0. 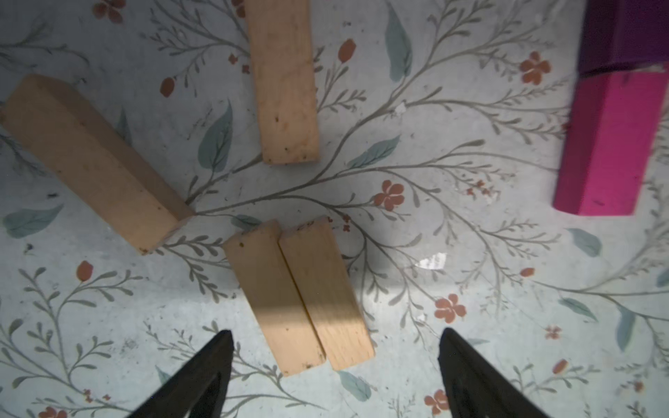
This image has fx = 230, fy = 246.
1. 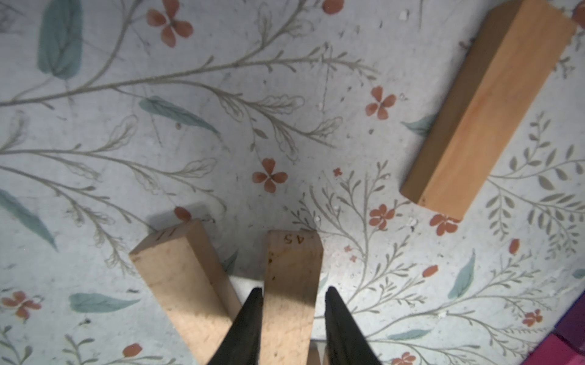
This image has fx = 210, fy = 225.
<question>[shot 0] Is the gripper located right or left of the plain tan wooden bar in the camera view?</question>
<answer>right</answer>
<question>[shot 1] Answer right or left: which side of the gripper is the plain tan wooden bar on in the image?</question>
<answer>right</answer>
